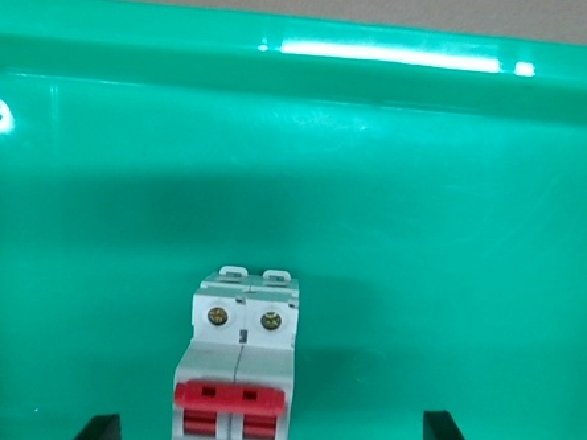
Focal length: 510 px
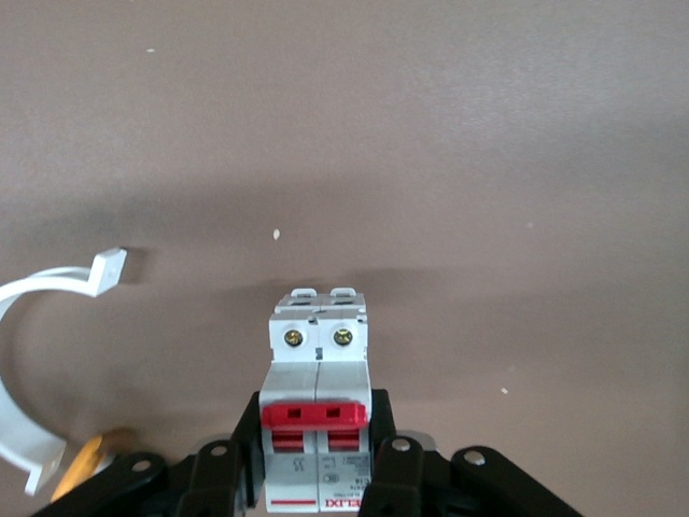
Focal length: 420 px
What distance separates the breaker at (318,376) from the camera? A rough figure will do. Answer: 14 centimeters.
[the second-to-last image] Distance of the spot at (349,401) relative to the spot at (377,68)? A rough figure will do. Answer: 14 centimeters.
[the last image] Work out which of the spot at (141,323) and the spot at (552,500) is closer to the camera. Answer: The spot at (552,500).
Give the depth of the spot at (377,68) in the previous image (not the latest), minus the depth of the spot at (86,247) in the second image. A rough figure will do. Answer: -5 centimeters.
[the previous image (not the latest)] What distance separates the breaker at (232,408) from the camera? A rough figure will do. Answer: 14 centimeters.
